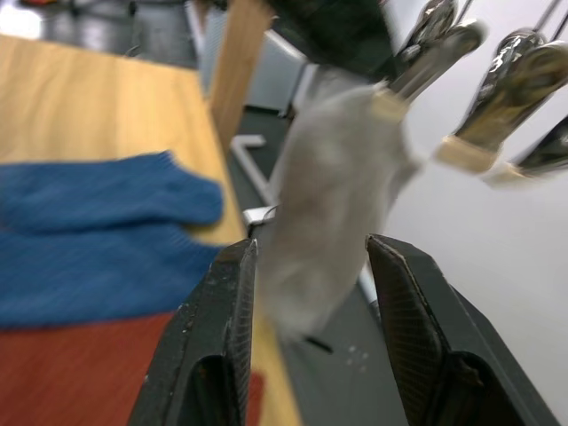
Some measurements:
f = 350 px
When you look at this photo, can you tell me which of the two, the surface at (180, 179) or the surface at (414, 317), is positioned farther away from the camera that took it? Answer: The surface at (180, 179) is deeper.
Please give distance of the surface at (145, 75) from the surface at (180, 179). Answer: Somewhere around 22.1cm.
So how much further back is the surface at (109, 132) than the surface at (201, 287), then? Answer: Around 28.0cm deeper.
